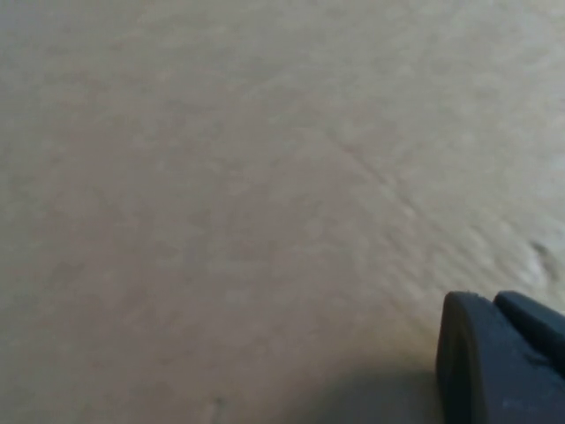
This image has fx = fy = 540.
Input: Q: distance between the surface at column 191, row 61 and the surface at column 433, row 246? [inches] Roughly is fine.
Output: Approximately 4in.
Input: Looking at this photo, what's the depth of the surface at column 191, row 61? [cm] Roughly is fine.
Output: Around 19cm.
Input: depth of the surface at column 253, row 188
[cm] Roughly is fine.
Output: It's roughly 17cm from the lens.
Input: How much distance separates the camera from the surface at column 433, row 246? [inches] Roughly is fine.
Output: It's 6in away.
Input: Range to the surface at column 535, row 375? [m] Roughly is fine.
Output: Close to 0.08m.
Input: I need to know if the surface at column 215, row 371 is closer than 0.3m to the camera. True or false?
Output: true
